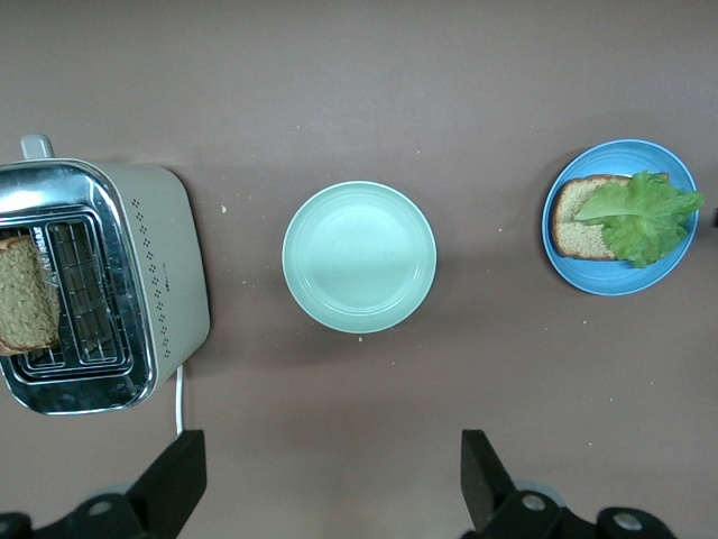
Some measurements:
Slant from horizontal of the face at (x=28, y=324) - 76°
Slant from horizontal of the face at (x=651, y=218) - 5°
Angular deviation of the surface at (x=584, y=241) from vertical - 87°
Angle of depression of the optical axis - 79°
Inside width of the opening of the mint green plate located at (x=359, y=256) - 185 mm
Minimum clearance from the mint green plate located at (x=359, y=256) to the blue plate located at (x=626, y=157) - 140 mm
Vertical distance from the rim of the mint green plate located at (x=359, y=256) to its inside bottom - 15 mm
